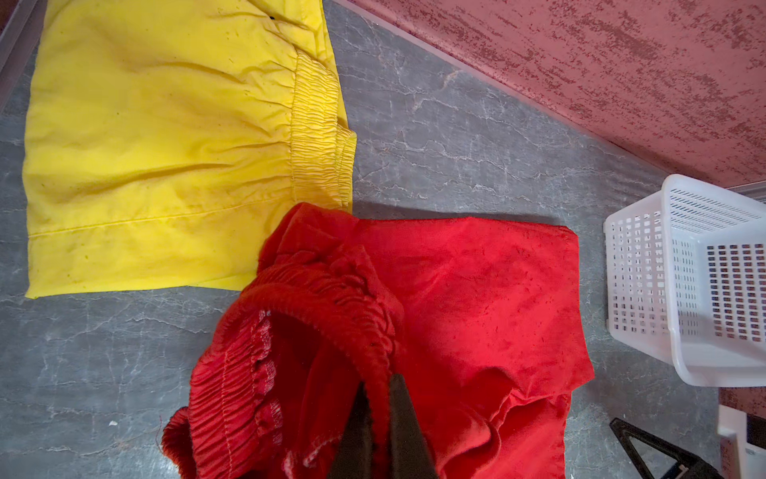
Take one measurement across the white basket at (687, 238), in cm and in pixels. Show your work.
True span ≈ 26.7 cm
Opposite edges: (685, 176), (685, 381)
Span in the image = 381 − 176 = 205 px
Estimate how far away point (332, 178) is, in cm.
28.5
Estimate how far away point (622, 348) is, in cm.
45.4
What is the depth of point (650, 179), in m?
0.535
